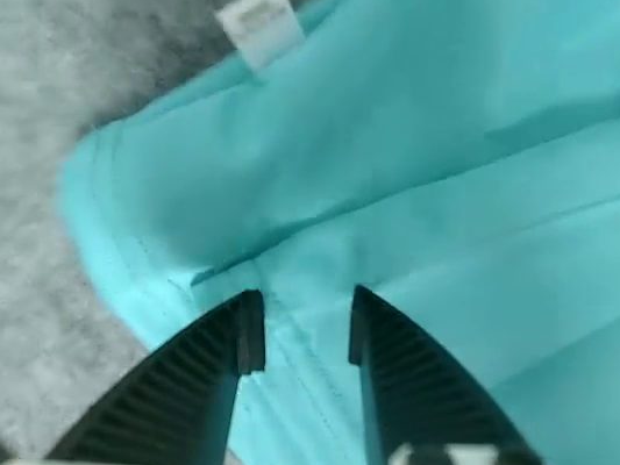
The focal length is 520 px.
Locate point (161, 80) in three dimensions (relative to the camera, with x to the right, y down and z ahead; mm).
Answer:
(-37, -38, 129)

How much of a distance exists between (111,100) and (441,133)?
0.270 feet

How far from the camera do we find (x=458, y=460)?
0.075m

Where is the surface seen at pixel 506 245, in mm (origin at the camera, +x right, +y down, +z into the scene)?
(49, 3, 133)

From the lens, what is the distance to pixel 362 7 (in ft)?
0.392

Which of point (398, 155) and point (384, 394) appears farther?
point (398, 155)

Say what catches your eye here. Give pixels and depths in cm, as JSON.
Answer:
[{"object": "white label", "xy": [261, 23], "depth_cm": 12.4}]

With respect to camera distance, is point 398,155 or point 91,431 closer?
point 91,431

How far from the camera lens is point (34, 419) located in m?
0.165

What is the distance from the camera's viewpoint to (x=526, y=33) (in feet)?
0.394

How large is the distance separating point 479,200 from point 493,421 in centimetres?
5.9

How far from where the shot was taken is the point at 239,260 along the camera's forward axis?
13.2cm

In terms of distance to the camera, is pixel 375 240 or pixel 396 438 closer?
pixel 396 438

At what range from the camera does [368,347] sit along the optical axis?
0.108 m

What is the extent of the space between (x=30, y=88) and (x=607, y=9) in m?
0.138

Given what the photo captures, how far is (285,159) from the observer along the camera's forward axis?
12.5 cm

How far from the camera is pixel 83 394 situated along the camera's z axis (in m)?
0.162

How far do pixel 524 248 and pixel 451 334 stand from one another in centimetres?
2.9
